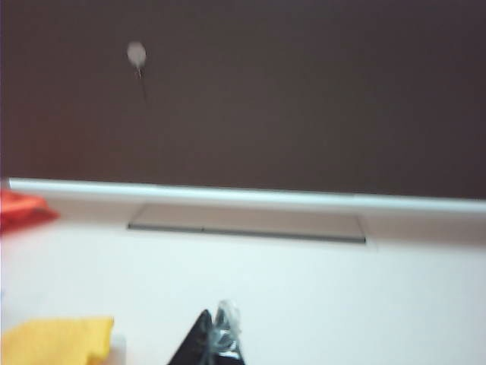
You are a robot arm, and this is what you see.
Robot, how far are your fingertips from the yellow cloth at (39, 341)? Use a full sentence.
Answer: Measured from the fingertips, the yellow cloth is 27.5 centimetres away.
